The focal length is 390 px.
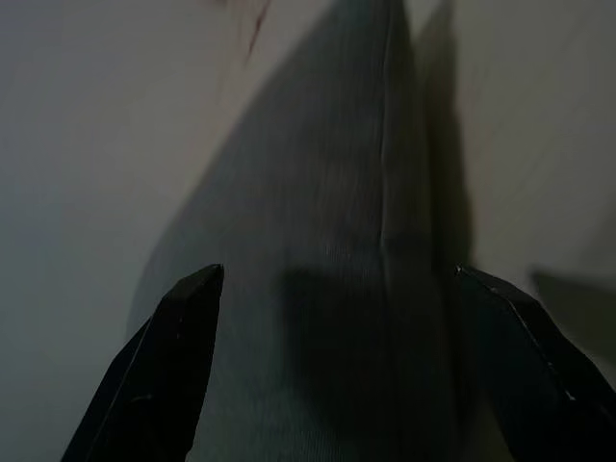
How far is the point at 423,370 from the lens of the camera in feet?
0.403

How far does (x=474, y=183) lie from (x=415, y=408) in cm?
9.1

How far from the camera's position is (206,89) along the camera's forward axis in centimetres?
83.9

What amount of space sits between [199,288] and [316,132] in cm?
8.0

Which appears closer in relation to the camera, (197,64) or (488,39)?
(488,39)

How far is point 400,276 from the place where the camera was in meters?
0.132

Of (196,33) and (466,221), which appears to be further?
(196,33)

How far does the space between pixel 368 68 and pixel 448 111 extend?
0.151 feet

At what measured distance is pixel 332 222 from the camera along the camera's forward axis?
0.136 meters

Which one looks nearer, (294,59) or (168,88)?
(294,59)

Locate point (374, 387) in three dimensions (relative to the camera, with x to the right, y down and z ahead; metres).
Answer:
(0.021, 0.050, 0.119)

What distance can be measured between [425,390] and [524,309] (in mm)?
54

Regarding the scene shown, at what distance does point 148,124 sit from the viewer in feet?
2.820

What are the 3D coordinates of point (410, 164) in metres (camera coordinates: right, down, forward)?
(0.039, -0.023, 0.148)

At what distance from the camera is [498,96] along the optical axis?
6.11 inches

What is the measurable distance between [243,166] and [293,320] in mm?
75

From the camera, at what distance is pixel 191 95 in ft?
2.780

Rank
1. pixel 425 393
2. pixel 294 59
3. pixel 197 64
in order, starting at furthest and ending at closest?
pixel 197 64, pixel 294 59, pixel 425 393

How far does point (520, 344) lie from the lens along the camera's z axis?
7.8 cm

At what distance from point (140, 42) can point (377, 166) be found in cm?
93.2

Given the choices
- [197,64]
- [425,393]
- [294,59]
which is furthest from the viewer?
[197,64]

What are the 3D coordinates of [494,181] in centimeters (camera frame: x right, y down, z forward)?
(7.3, -1.7, 15.2)

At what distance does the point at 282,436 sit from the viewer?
0.123m
